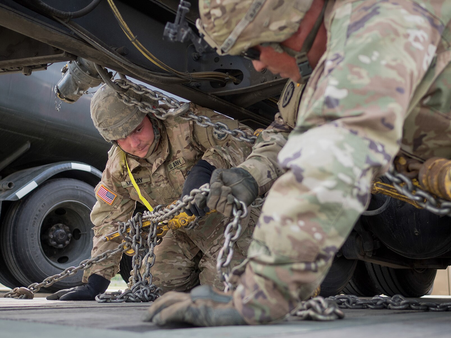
### Find the true width of the helmet camouflage cover at pixel <115, 113>. Use m.
0.23 m

### longest dimension the black work glove at pixel <82, 290>
Use m.
0.27 m

### Give me the depth of the helmet camouflage cover at pixel <115, 113>. Use m.
3.32 m

